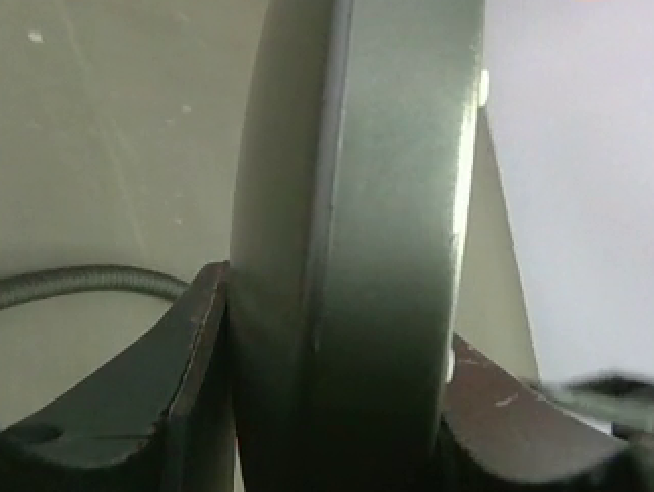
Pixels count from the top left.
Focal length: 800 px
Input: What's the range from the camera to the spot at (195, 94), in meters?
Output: Around 0.519 meters.
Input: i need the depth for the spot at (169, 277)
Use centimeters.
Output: The spot at (169, 277) sits about 47.1 centimeters away.
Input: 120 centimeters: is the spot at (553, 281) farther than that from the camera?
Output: No.
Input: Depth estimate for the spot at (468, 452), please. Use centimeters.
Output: About 6.8 centimeters from the camera.
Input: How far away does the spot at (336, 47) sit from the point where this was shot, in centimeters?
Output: The depth is 7.3 centimeters.
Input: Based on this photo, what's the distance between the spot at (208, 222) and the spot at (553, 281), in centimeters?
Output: I get 52.0 centimeters.
